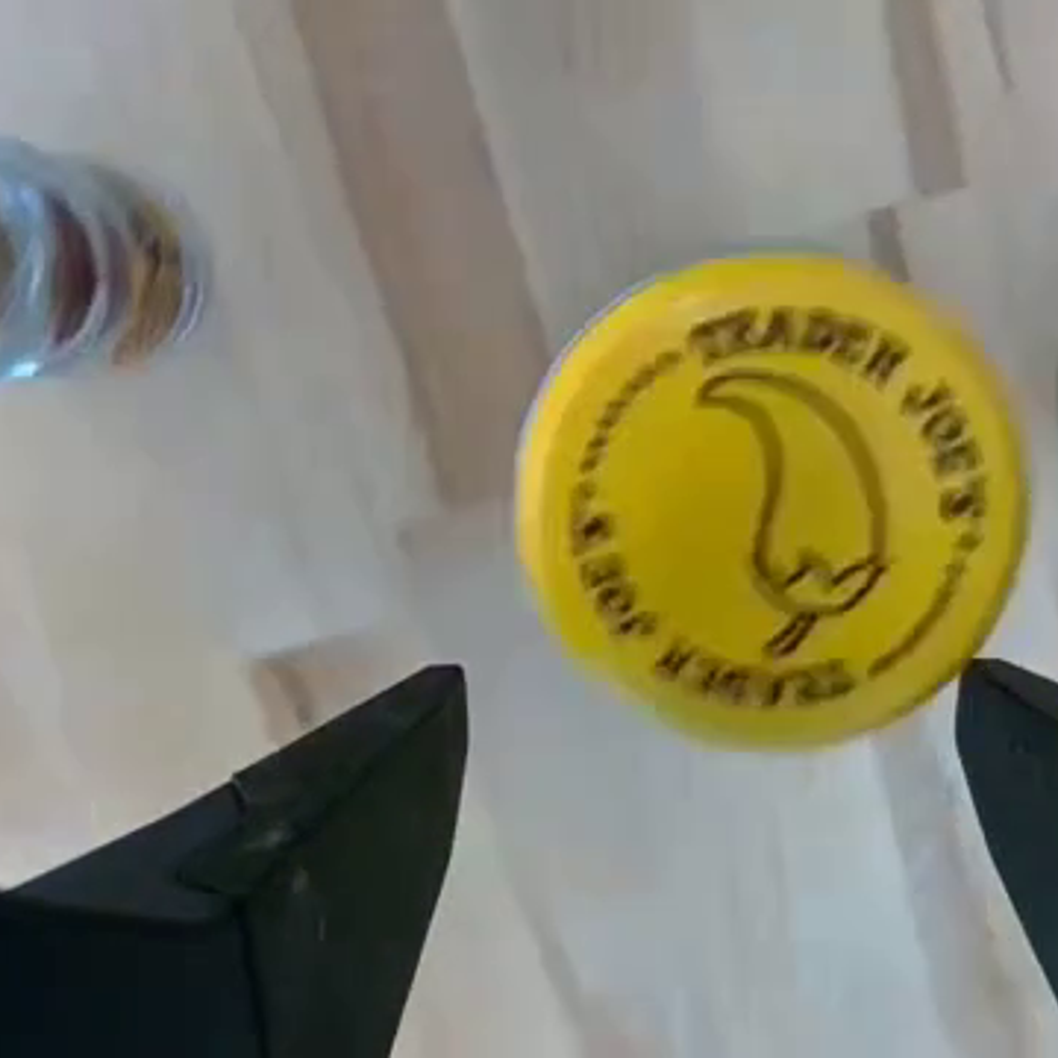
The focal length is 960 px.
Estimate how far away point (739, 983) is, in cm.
22.8
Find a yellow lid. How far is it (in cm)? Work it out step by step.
Location: (774, 483)
Opposite edges: (518, 501), (1024, 501)
Size in pixels = 1024 − 518 = 506 px
Actual size ≈ 4.8 cm
Depth = focal length × actual size / size in pixels = 960 × 4.8 / 506 = 9.1 cm
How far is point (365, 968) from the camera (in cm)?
7.6
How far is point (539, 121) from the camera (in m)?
0.18
